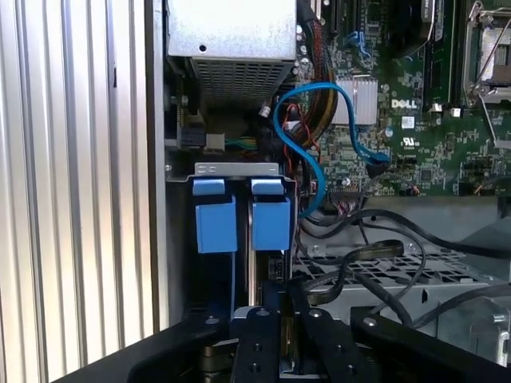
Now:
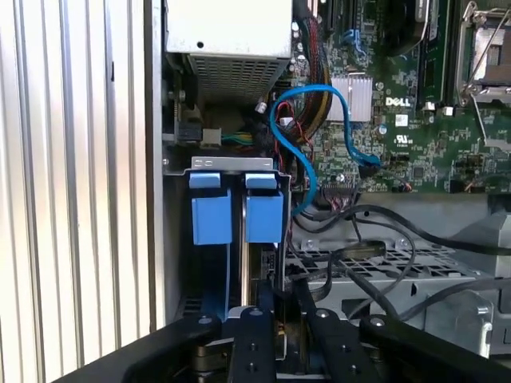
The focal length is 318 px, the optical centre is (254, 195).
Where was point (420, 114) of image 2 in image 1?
[427, 116]
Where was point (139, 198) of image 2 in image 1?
[142, 205]
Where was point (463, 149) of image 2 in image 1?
[471, 151]
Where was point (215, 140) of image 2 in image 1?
[218, 145]
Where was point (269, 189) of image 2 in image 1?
[276, 195]
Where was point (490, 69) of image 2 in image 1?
[498, 69]
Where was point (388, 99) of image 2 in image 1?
[394, 101]
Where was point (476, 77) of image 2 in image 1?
[483, 78]
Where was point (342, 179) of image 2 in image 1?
[348, 183]
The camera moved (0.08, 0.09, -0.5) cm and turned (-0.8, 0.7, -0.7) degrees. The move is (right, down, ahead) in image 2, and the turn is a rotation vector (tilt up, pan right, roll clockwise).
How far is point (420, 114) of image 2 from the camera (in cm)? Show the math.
Same point in image 1: (427, 116)
Lens distortion: small
Without the rotation = (427, 116) rotated by (0.8, -0.7, 0.7) degrees = (424, 114)
Parallax in x = 424 - 420 = 4 px, too small to triangulate
Depth by eye: about 32.1 cm
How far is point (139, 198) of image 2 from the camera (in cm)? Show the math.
Same point in image 1: (142, 205)
Lens distortion: small
Without the rotation = (142, 205) rotated by (0.8, -0.7, 0.7) degrees = (138, 199)
Parallax in x = 138 - 139 = -1 px, too small to triangulate
Depth by eye: about 31.0 cm
